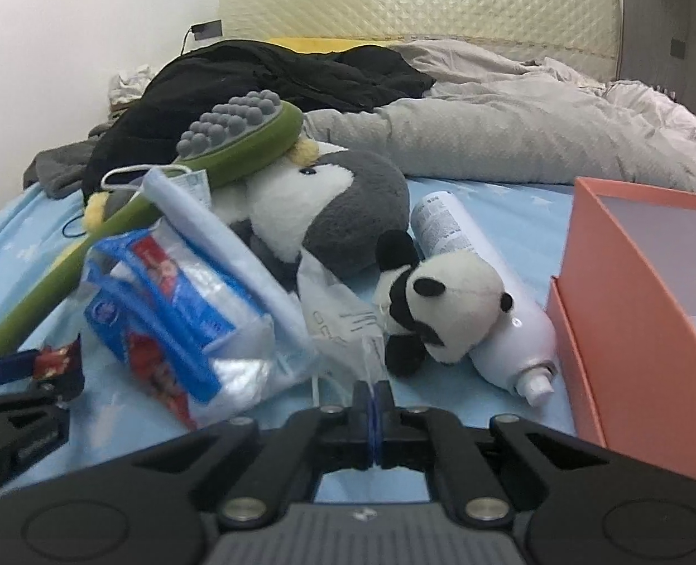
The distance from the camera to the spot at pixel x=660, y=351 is 5.4in.
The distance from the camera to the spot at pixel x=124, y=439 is 9.3in.
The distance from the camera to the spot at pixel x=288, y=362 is 10.0in.
